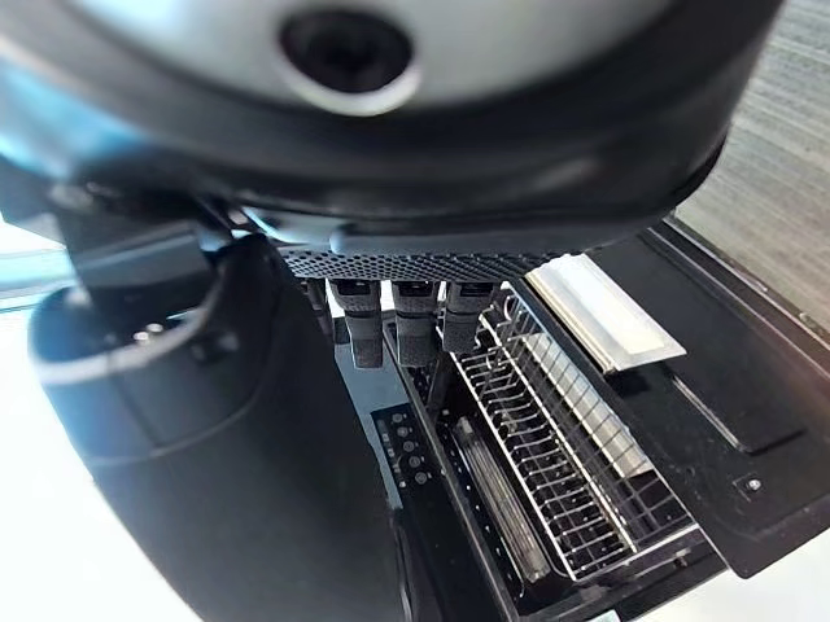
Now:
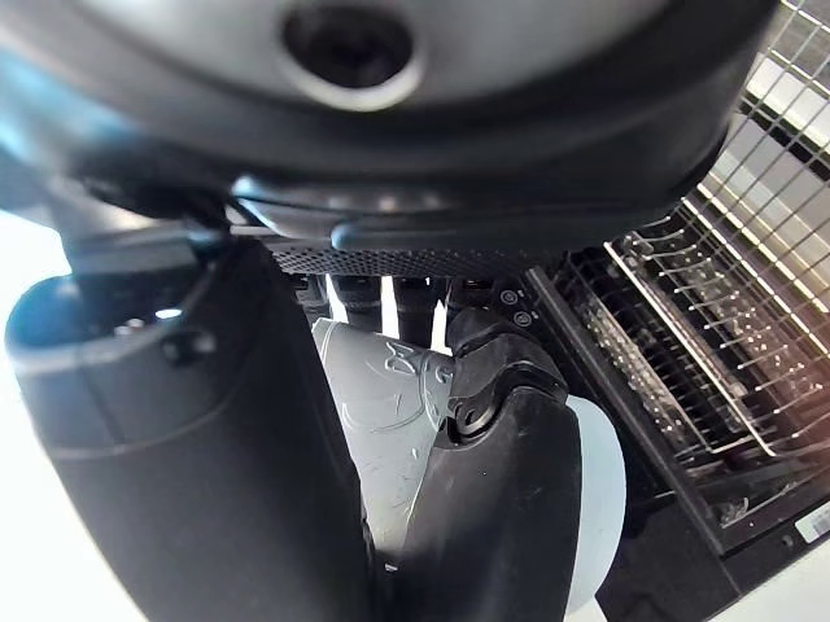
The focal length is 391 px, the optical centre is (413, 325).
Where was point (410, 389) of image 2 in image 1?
hidden
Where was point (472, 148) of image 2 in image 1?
on the gripper
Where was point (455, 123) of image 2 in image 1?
on the gripper
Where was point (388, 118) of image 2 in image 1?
on the gripper
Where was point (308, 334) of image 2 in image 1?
on the gripper
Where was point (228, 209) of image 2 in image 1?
on the gripper
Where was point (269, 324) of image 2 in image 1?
on the gripper
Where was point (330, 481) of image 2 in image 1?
on the gripper
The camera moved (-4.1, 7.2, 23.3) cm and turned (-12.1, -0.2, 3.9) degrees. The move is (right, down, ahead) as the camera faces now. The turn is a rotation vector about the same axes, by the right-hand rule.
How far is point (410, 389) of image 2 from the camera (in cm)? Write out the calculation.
In image 1: hidden, so can't triangulate
Estimated depth ≈ 11.2 cm
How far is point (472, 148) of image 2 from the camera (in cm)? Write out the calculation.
In image 1: it moves with the camera, so can't triangulate
Estimated depth ≈ 4.8 cm
